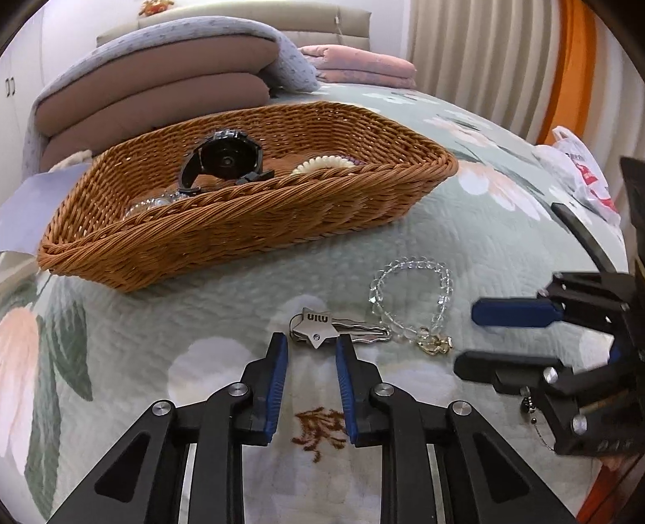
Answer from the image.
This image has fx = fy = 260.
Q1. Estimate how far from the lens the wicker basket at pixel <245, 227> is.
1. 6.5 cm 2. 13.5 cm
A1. 2

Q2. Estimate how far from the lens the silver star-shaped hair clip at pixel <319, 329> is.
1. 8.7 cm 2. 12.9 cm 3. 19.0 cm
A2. 2

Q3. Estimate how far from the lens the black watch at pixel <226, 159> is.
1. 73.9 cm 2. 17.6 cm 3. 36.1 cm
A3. 2

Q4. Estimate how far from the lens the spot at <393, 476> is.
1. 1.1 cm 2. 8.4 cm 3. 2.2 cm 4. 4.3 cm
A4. 4

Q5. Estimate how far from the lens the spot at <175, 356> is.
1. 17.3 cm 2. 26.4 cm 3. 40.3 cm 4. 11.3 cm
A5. 4

